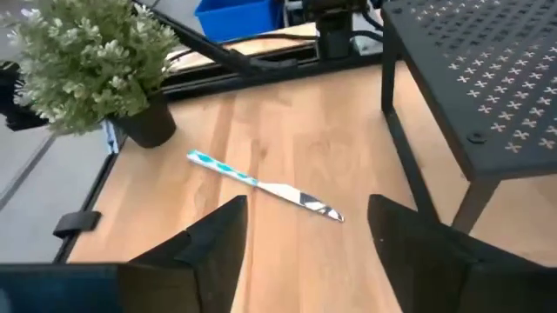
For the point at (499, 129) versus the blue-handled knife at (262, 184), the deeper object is the blue-handled knife at (262, 184).
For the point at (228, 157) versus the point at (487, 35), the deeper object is the point at (228, 157).
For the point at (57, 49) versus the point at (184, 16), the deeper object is the point at (184, 16).
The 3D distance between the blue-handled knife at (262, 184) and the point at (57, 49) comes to 252 millimetres.
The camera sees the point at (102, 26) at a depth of 294 millimetres.
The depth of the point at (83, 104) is 300 millimetres.
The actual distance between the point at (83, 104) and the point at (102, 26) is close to 85 millimetres.
